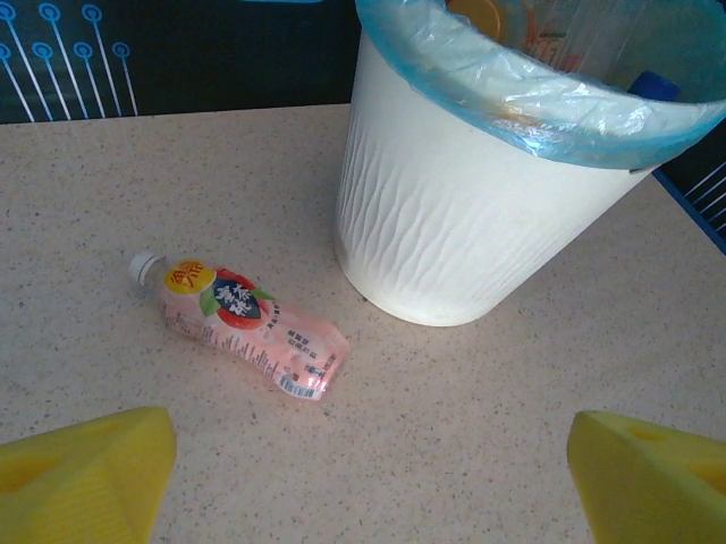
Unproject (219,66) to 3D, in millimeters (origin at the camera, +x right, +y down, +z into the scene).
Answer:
(-177, -253, 540)

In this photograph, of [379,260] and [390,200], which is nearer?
[390,200]

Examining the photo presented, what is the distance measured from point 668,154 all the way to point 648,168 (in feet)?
0.05

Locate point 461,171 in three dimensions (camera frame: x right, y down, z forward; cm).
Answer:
(6.3, -6.4, 28.1)

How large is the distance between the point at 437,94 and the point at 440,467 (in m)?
0.32

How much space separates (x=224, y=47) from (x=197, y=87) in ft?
0.21

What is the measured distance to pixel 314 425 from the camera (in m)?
0.39

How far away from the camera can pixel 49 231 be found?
1.439 ft

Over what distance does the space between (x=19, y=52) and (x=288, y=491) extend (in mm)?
508

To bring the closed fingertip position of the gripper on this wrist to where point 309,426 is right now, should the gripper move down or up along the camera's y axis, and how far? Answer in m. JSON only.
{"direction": "down", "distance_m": 0.104}

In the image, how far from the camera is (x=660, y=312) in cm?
56.0

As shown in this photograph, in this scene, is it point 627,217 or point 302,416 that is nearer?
point 302,416

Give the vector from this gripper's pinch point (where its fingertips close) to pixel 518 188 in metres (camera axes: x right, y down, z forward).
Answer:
(0.097, -0.086, 0.184)

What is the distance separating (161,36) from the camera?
48.7 centimetres

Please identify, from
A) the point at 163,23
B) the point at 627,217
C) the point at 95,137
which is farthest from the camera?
the point at 627,217

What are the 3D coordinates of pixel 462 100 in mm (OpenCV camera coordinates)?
(54, -93, 239)

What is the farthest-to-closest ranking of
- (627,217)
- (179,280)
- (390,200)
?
(627,217) > (179,280) > (390,200)

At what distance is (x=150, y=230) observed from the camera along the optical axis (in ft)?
1.52

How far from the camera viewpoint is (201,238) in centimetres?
47.4

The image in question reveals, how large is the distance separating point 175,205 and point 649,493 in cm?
50.3

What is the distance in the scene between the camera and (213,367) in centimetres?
40.1

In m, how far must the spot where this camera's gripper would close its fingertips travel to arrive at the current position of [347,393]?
0.33

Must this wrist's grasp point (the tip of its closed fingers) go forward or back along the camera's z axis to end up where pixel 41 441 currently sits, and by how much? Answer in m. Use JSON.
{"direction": "back", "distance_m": 0.019}

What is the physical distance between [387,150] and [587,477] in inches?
10.36

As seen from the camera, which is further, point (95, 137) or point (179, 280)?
point (95, 137)

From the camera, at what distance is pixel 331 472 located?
0.38 m

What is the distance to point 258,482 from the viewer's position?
1.175ft
